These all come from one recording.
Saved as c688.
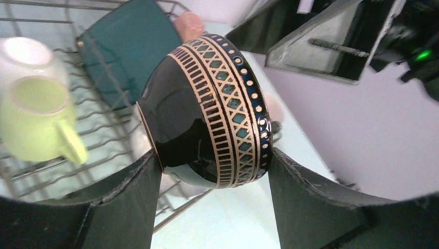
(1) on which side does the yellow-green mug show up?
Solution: Left.
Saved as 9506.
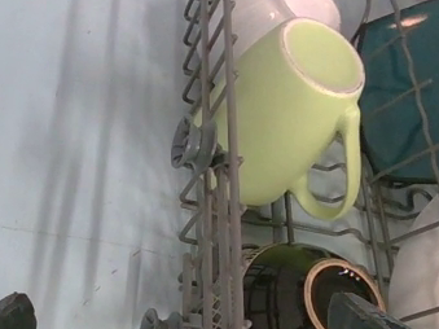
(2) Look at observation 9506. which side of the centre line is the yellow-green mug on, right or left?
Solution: Right.
